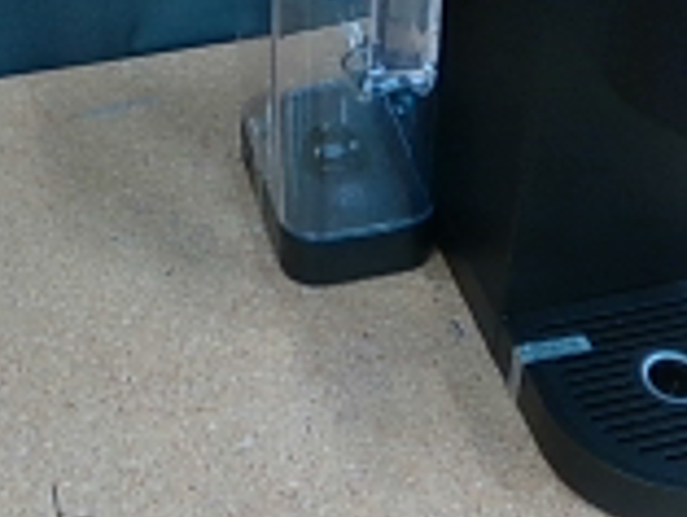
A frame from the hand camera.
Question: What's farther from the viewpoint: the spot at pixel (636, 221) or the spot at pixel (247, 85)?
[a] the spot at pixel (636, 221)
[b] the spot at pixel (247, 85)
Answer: [b]

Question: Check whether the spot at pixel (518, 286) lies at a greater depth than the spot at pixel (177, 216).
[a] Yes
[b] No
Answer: [b]

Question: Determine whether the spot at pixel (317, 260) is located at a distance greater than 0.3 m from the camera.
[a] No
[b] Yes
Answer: [b]

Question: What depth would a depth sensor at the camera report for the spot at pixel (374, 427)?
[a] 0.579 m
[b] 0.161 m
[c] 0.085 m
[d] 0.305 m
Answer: [a]

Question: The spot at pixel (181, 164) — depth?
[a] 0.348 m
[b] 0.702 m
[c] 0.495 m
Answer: [b]

